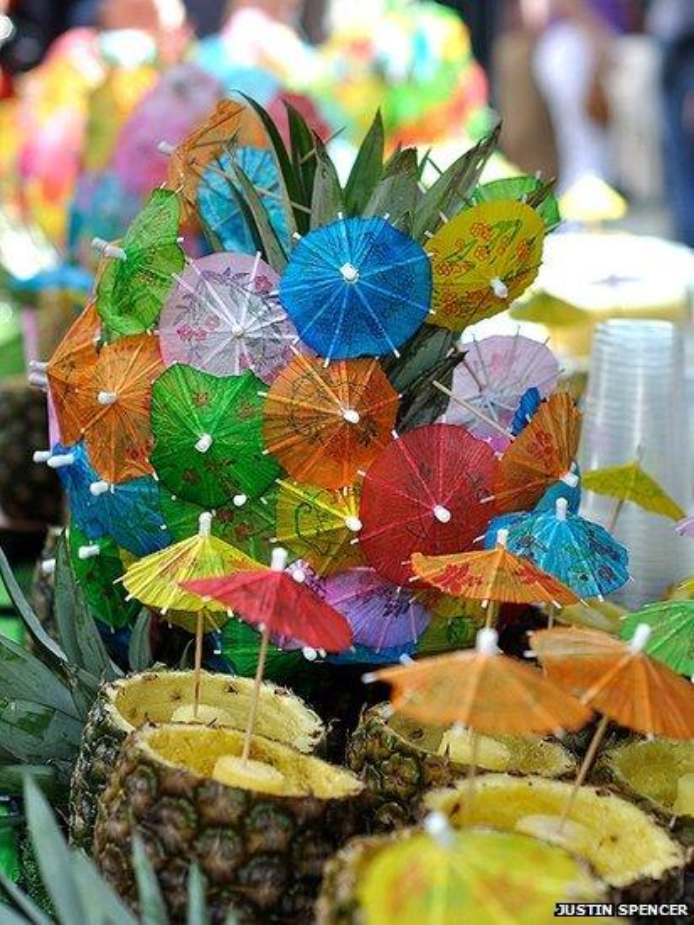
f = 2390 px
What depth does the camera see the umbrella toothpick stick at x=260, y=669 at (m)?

1.012

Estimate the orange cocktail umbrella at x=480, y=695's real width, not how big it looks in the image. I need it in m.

0.088

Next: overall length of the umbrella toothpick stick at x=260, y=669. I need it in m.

0.094

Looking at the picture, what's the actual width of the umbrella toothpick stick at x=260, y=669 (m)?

0.002

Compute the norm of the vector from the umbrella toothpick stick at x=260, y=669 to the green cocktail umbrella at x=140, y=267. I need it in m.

0.330

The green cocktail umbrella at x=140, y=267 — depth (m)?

1.270

